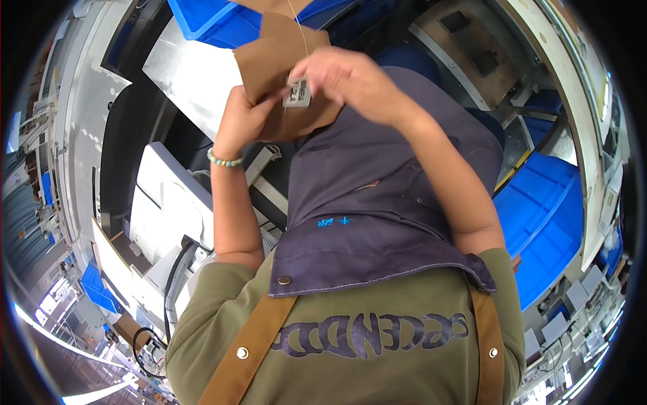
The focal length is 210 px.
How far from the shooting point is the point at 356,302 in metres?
0.175

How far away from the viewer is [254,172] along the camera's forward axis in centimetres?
97.4

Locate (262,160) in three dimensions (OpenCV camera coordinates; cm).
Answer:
(-27.4, -24.0, 95.7)

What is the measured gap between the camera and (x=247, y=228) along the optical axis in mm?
329

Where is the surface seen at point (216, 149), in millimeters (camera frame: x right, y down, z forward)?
(-138, -81, 245)

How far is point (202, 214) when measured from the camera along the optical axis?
0.459 meters

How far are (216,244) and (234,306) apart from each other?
0.587 ft

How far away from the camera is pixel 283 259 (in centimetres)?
19.7

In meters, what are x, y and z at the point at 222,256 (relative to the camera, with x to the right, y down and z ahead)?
(-0.167, 0.078, 0.321)

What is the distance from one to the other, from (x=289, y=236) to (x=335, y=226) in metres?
0.053

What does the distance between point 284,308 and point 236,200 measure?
19.1 centimetres

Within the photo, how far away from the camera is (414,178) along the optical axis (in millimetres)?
331

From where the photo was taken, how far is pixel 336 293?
175 mm

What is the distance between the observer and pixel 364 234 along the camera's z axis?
0.213 m

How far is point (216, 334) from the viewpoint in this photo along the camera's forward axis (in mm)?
150
